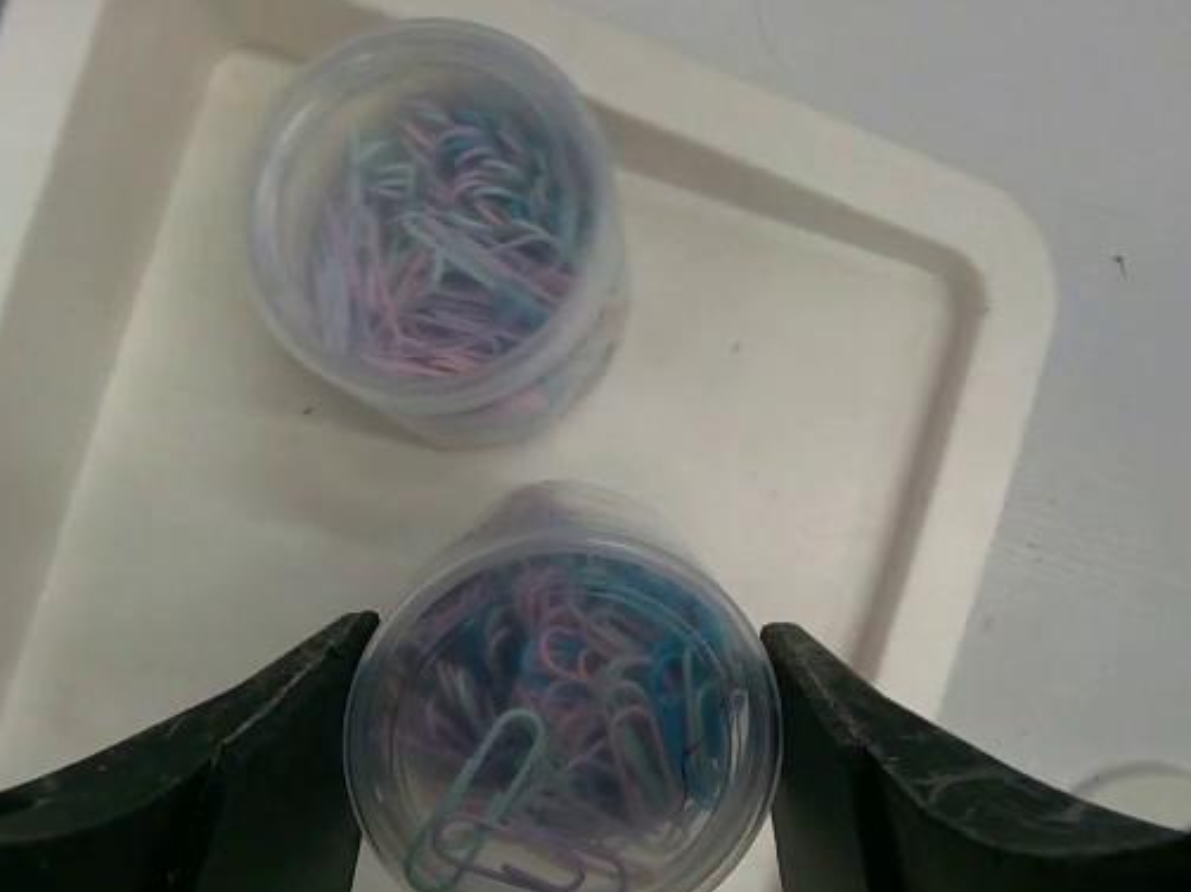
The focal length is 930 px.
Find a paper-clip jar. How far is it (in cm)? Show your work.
Location: (564, 727)
Endpoints: (397, 880), (723, 591)
Size in the image = √((723 - 397)² + (880 - 591)²) = 436 px
Physical size ≈ 5.8 cm
Distance = focal length × physical size / size in the image = 930 × 5.8 / 436 = 12.4 cm
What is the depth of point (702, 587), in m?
0.125
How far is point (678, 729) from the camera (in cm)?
12.5
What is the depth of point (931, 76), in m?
0.430
